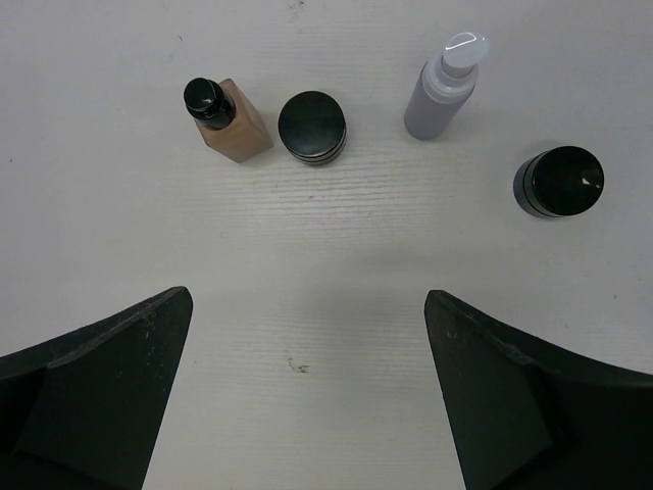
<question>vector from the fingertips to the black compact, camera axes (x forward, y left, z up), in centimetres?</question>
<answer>[11.2, 0.1, 9.8]</answer>
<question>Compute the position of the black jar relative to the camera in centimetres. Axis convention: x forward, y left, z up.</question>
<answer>[25.0, -14.9, 4.4]</answer>
